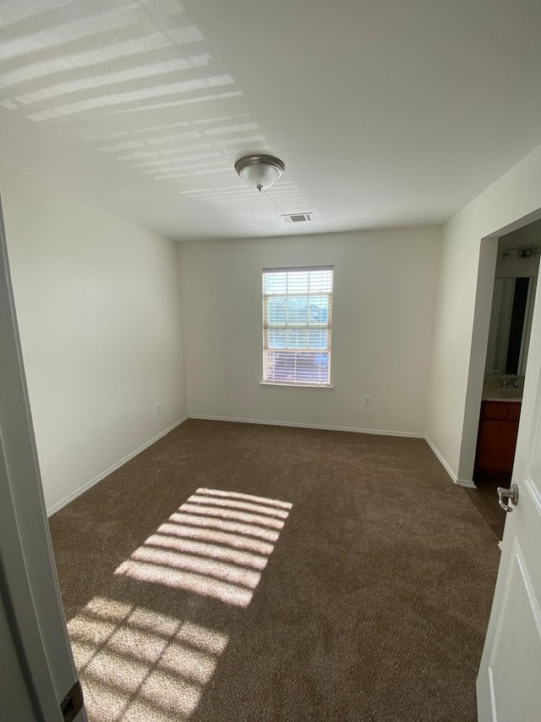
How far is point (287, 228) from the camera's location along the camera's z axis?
132 inches

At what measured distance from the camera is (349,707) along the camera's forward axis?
120cm

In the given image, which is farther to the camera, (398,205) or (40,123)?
(398,205)

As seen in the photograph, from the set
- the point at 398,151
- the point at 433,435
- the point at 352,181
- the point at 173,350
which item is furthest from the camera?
the point at 173,350

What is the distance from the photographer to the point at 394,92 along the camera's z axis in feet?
4.17

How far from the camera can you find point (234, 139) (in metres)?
1.62

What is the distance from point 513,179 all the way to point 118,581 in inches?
140

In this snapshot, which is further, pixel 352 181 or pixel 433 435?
pixel 433 435

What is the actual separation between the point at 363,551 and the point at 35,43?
9.65ft

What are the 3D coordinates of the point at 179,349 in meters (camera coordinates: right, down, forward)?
(-1.29, -0.16, 4.19)

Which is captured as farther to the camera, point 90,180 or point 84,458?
point 84,458

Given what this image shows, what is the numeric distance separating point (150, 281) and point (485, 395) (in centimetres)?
373

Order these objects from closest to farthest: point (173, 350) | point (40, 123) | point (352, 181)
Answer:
point (40, 123) < point (352, 181) < point (173, 350)

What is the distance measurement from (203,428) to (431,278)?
3.43 metres

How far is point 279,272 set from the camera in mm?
3820

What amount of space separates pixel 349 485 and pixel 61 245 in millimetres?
3228

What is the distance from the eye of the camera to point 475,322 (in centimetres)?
248

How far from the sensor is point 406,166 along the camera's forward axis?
6.29 ft

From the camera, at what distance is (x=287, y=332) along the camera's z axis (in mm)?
3941

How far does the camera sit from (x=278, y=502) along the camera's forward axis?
98.1 inches

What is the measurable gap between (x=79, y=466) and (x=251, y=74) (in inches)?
119

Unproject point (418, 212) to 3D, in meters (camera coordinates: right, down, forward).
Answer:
(1.44, -1.44, 2.86)

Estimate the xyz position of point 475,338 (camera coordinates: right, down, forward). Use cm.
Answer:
(174, -19, 250)
